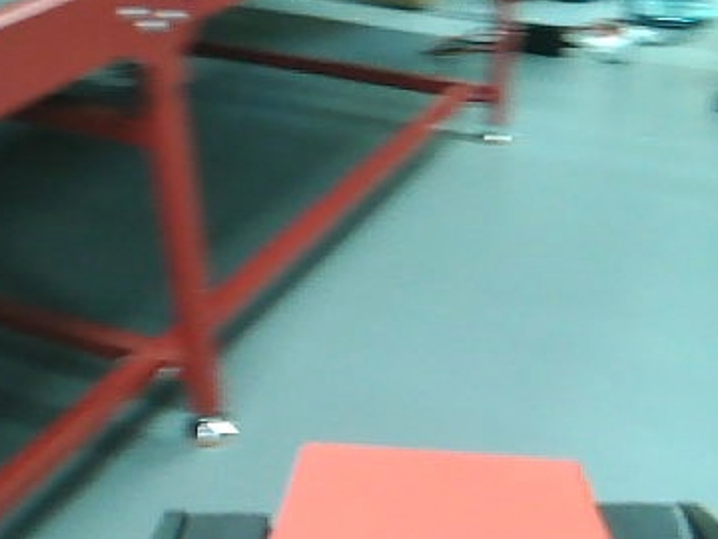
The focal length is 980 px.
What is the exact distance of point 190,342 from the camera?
5.269ft

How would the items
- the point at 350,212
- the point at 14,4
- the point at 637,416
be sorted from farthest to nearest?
the point at 350,212
the point at 637,416
the point at 14,4

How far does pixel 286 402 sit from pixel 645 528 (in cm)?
164.4

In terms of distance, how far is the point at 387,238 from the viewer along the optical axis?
2273mm

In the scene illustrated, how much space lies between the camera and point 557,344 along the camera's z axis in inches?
71.24

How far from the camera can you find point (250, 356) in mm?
1893

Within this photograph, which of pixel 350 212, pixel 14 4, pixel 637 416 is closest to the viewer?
pixel 14 4

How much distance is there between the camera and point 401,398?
5.764 feet

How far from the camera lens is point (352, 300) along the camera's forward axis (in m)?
2.046

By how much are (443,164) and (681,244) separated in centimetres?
69.3

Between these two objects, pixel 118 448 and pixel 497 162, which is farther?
pixel 497 162

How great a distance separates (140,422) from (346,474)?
1654 millimetres

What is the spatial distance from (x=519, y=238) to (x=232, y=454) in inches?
35.67

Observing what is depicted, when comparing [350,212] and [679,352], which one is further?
[350,212]

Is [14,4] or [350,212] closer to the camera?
[14,4]

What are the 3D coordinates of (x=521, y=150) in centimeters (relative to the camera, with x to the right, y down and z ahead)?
(44.3, -32.4, 266.6)

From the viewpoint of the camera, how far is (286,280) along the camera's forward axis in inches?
83.94

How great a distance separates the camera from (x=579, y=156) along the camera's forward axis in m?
2.610

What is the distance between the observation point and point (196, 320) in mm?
1590

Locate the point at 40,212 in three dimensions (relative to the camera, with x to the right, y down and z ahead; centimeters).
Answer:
(-77.3, -13.8, 247.3)

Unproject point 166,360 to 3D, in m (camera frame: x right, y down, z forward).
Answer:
(-0.323, 0.154, 1.683)

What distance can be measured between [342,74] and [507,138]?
21.89 inches

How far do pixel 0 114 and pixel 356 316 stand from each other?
3.243ft
